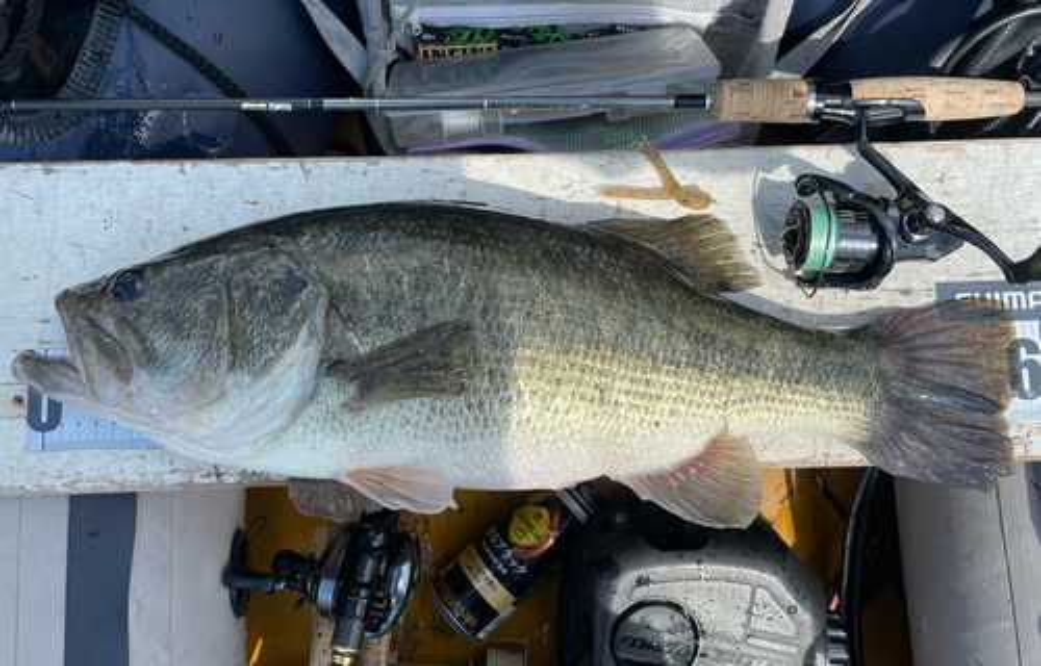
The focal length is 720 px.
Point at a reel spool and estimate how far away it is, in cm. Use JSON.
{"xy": [829, 240], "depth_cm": 45.9}
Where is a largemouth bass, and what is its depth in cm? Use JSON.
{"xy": [513, 363], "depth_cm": 39.1}
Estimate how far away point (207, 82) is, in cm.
52.8
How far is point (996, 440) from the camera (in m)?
0.444
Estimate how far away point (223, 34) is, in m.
0.536
